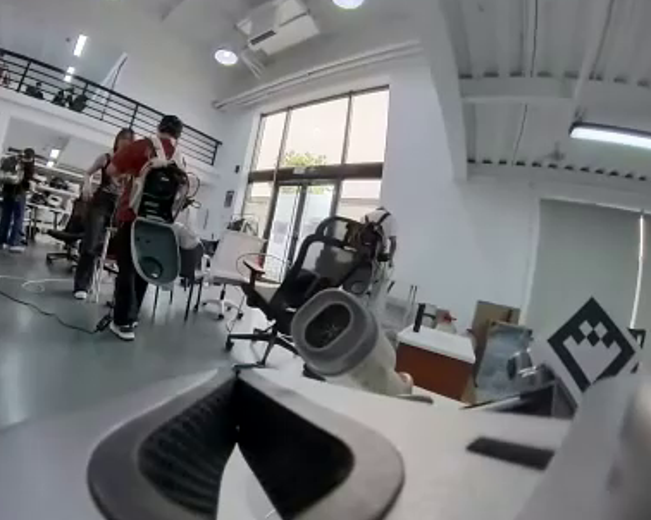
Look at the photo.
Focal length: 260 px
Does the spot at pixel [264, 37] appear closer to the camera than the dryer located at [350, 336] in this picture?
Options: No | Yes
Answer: No
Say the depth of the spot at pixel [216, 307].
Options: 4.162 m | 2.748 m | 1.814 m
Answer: 2.748 m
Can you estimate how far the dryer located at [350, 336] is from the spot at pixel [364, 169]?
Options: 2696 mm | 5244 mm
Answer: 5244 mm
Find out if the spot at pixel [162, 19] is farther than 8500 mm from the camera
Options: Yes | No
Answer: No
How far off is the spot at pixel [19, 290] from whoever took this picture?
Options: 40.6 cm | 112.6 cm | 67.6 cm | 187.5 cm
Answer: 112.6 cm
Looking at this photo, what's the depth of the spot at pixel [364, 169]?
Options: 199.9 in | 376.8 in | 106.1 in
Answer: 199.9 in
